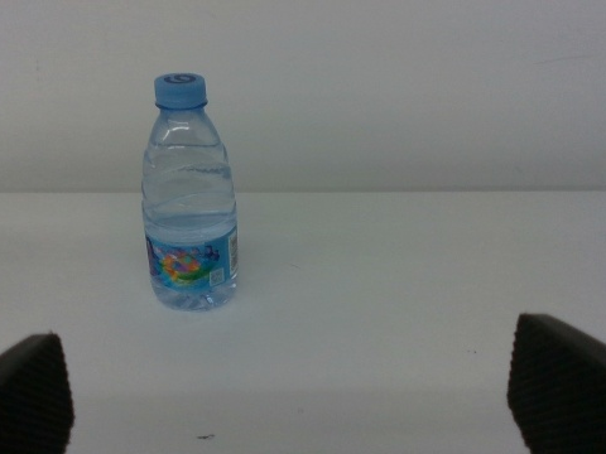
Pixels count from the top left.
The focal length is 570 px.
Pixel <109, 384> from pixel <94, 228>, distance? Report lengths in m. Roughly is fine. -> 0.21m
Is the gap between the camera and pixel <94, 228> smaller than 1m? Write 1 for yes and 0 for no. -> 1
What's the range from the camera to pixel <109, 384>? Report lengths in m. Roughly is fine. -> 0.35m
Check whether the distance from the camera to pixel <14, 236> exceeds 1m. Write 1 for yes and 0 for no. -> 0
How far does the camera sit from pixel <178, 167>? Report lengths in m. Roughly is fine. -> 0.35m
